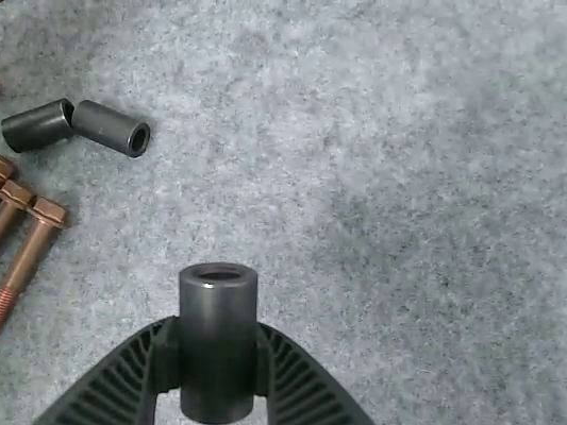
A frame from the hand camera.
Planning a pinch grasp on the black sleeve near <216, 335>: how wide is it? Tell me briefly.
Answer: To grasp the black sleeve near <216, 335>, the gripper must open about 2 centimetres.
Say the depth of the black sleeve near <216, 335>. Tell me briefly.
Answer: From where the picture was taken, the black sleeve near <216, 335> is about 12 centimetres away.
